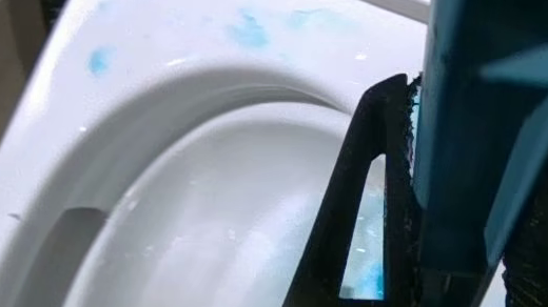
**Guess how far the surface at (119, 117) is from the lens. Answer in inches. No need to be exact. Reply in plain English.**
From the viewpoint of this photo, the surface at (119, 117) is 17 in away.

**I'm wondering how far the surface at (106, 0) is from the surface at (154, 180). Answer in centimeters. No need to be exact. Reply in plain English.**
The 3D distance between the surface at (154, 180) and the surface at (106, 0) comes to 12 cm.

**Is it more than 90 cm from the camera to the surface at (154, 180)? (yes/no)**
No.

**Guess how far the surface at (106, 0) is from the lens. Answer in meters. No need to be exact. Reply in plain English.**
The camera is separated from the surface at (106, 0) by 0.45 m.

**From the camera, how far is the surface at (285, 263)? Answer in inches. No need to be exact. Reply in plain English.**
From the lens, the surface at (285, 263) is about 18 in away.

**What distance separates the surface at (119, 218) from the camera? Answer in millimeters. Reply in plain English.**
The distance between the lens and the surface at (119, 218) is 485 mm.

